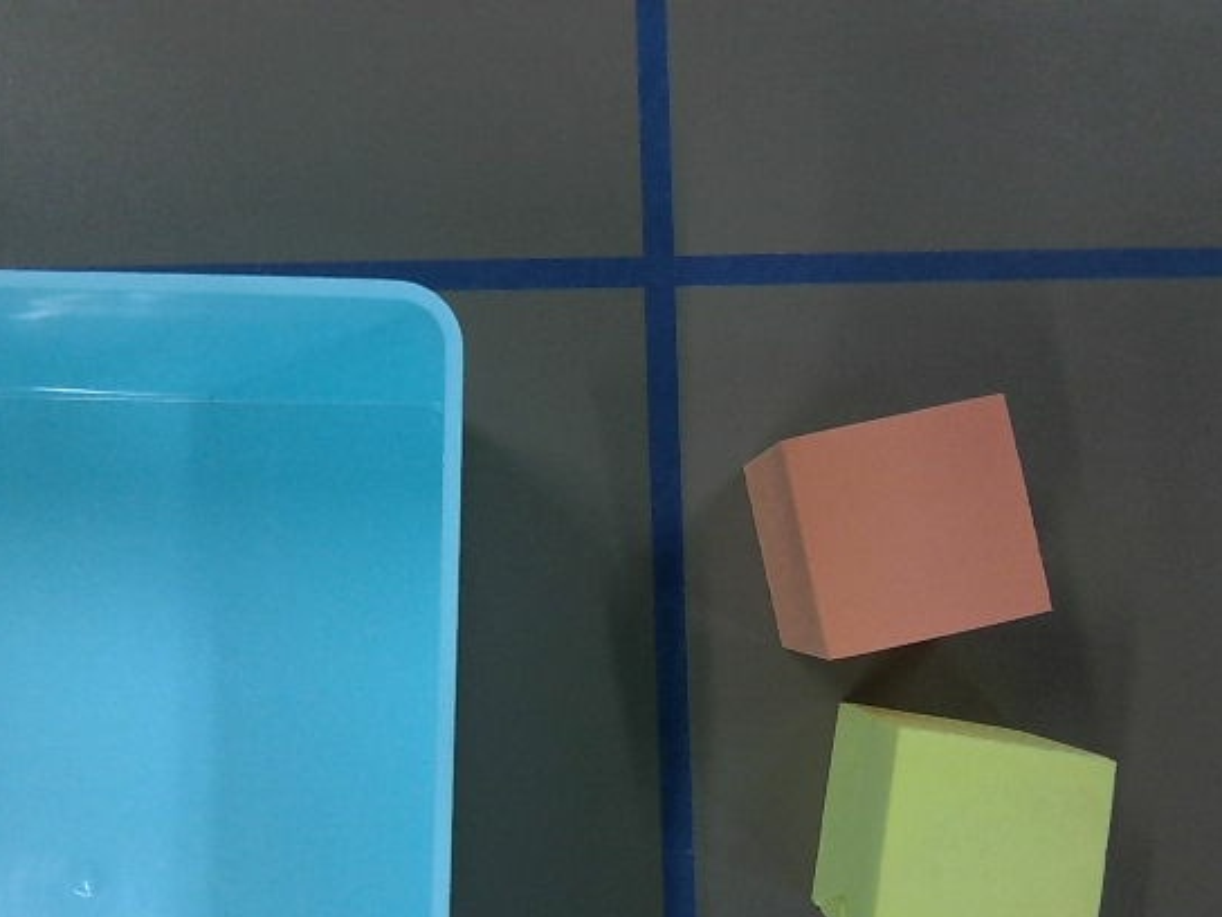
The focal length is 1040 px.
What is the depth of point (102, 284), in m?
0.234
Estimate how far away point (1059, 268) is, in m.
0.345
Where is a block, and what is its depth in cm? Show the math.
Position in the image: (967, 830)
Opposite edges: (822, 828), (1102, 872)
Size in the image = sqrt((1102 - 822)**2 + (872 - 828)**2) = 283 px
Actual size ~ 8.0 cm
Distance = focal length * actual size / size in the image = 1040 * 8.0 / 283 = 29.4 cm
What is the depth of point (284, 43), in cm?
34.0
